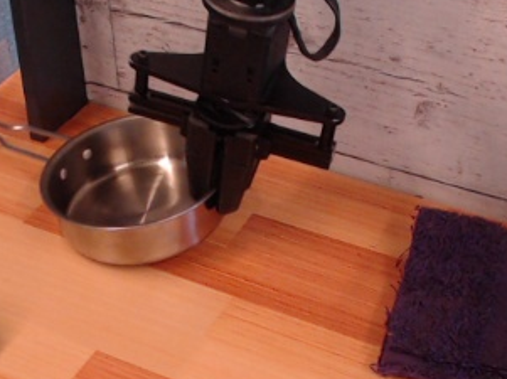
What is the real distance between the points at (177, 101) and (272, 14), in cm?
7.7
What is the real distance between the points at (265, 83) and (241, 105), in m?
0.015
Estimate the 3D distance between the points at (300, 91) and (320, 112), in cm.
1.7
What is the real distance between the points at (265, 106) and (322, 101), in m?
0.027
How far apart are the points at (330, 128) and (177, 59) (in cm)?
8.0
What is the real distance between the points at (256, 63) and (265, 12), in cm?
2.5
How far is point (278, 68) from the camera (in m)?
0.475
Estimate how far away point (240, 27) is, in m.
0.440
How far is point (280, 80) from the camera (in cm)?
47.9
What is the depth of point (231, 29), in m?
0.442
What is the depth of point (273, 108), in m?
0.464
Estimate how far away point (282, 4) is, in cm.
43.7
